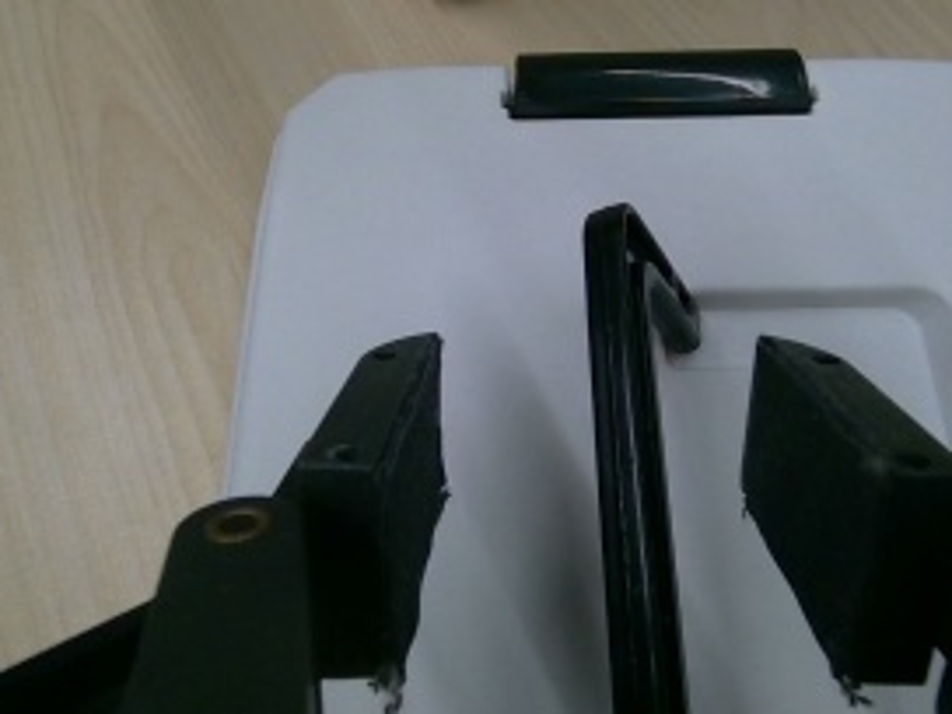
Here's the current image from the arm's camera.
> Suppose the lid is dragged straight away from the black latch. Which way does it move in the camera's view, right or left?
left
> If you cut the photo vertically between the lid and the black latch, would the black latch be on the left-hand piece?
no
> If the items were numbered upward starting from the bottom of the picture, which of the lid or the black latch gets the larger number?
the black latch
